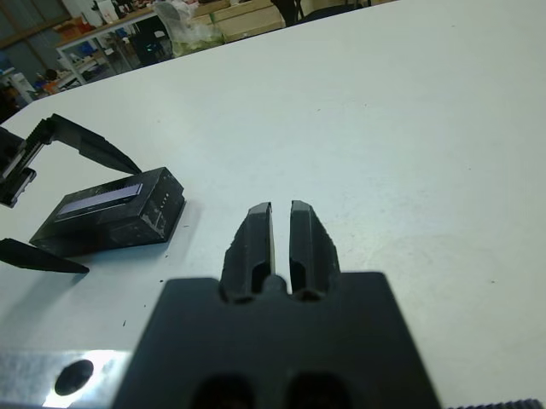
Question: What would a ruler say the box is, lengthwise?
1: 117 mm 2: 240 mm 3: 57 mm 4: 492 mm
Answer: 1: 117 mm

